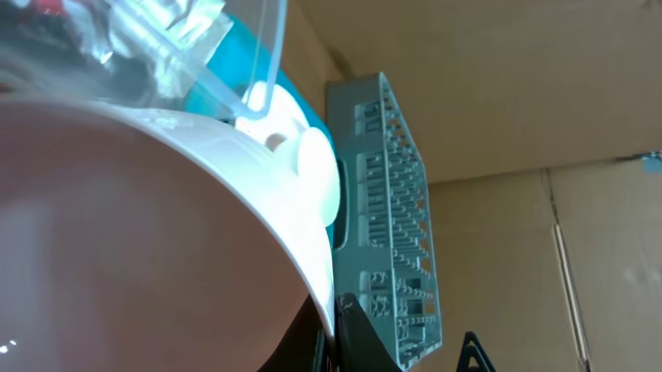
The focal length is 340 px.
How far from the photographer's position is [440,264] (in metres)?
1.137

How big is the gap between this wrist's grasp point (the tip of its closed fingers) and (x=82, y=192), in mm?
98

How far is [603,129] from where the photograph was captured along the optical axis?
2.887ft

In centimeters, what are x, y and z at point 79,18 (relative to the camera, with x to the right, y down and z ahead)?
(-14.6, -9.8, 19.2)

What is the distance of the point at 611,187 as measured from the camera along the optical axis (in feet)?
3.363

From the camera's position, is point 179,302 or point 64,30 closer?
point 179,302

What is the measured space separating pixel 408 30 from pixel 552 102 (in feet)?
1.423

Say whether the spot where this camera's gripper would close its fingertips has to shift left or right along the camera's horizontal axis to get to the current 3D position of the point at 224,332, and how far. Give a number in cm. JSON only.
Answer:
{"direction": "left", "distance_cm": 4.4}

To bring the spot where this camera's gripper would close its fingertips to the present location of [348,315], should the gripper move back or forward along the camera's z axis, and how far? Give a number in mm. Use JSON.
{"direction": "back", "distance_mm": 20}

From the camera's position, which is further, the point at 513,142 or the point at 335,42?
the point at 513,142

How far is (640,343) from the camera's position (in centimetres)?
88.1

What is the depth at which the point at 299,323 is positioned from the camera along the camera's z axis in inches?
2.83

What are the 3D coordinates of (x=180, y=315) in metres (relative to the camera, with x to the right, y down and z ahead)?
(-0.064, 0.054, 0.141)

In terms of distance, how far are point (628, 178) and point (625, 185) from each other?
0.026 metres

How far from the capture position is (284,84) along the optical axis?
17.14 inches

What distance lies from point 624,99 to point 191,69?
0.976 metres

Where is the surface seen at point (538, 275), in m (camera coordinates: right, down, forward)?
(0.630, 0.270, 1.017)

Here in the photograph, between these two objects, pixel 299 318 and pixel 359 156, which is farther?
pixel 359 156

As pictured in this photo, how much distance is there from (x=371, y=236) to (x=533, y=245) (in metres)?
0.800

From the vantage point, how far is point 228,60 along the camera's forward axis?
34.5 centimetres

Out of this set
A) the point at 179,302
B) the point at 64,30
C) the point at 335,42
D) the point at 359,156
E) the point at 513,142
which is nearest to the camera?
the point at 179,302

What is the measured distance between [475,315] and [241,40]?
103.2 cm

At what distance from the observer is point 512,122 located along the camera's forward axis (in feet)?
2.832

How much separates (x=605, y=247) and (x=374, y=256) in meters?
0.892

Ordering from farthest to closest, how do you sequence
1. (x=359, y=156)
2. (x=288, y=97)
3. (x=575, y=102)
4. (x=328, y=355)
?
1. (x=575, y=102)
2. (x=359, y=156)
3. (x=288, y=97)
4. (x=328, y=355)

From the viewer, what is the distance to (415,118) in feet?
2.809

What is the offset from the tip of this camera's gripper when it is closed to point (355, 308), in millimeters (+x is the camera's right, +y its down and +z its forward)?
(6, -5, -15)
